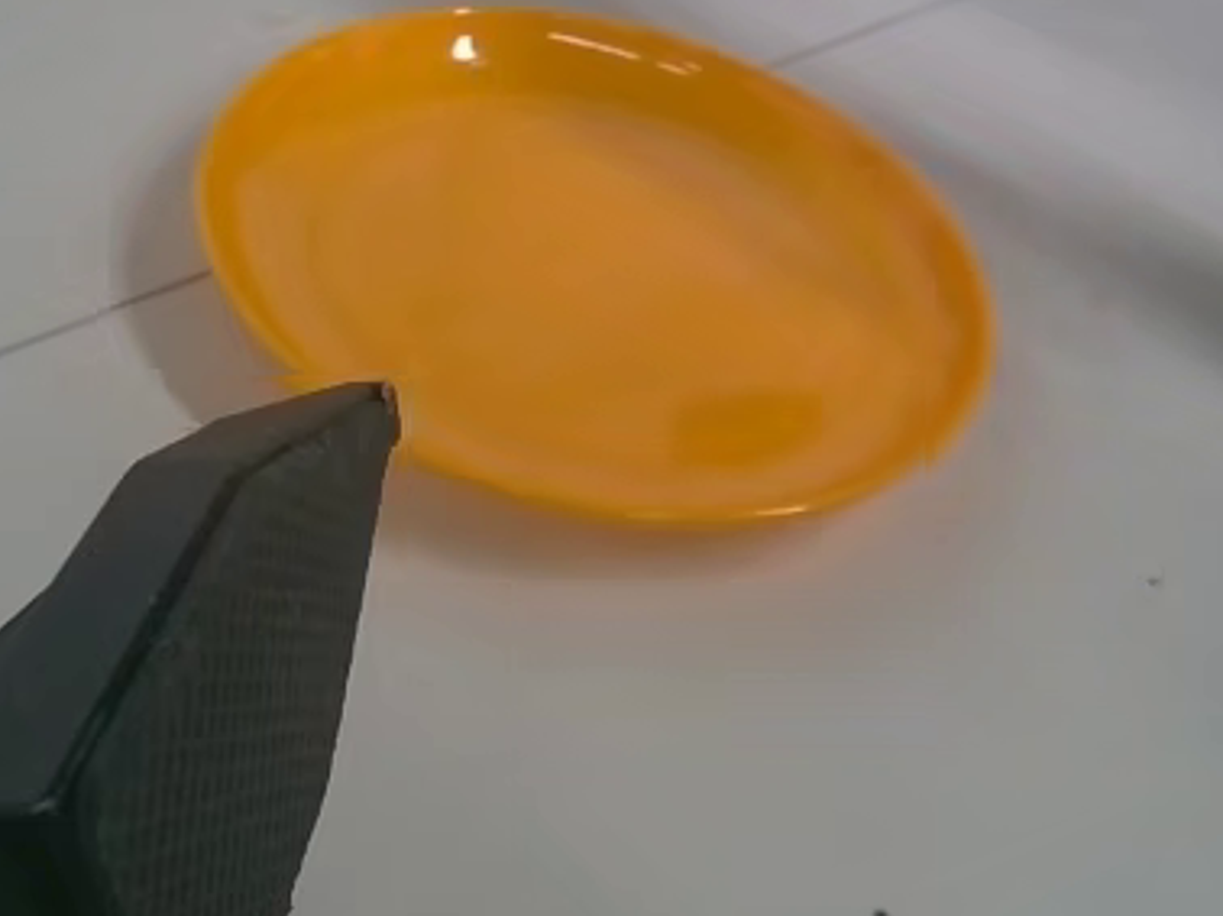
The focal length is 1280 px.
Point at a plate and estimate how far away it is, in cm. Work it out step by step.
Location: (593, 257)
Endpoints: (207, 140), (981, 398)
Span in pixels = sqrt((981 - 207)**2 + (398 - 140)**2) = 816 px
Actual span ~ 19.6 cm
Distance = focal length * actual span / span in pixels = 1280 * 19.6 / 816 = 30.7 cm
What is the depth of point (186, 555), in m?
0.069
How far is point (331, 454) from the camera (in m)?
0.090
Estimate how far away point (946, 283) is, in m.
0.356
